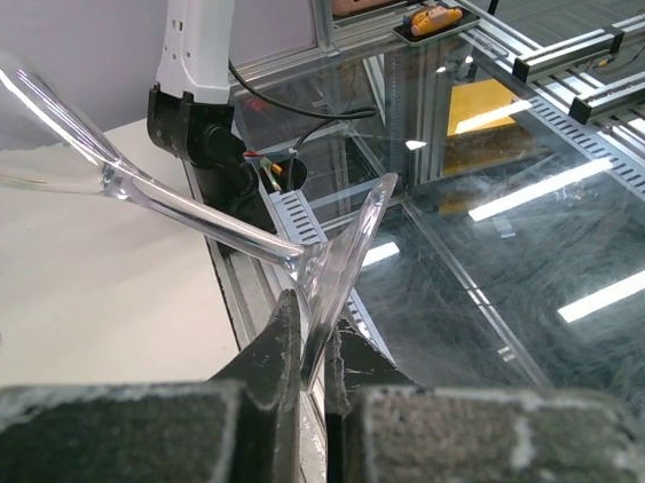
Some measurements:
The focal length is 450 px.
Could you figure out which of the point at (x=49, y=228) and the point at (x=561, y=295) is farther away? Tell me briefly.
The point at (x=49, y=228), I'd say.
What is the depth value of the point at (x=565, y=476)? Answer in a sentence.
I'd estimate 30 millimeters.
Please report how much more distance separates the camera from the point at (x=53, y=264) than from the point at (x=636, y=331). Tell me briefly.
About 143 millimeters.
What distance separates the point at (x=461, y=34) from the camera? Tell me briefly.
Close to 767 millimeters.
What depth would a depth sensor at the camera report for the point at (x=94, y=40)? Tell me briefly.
Looks like 675 millimeters.
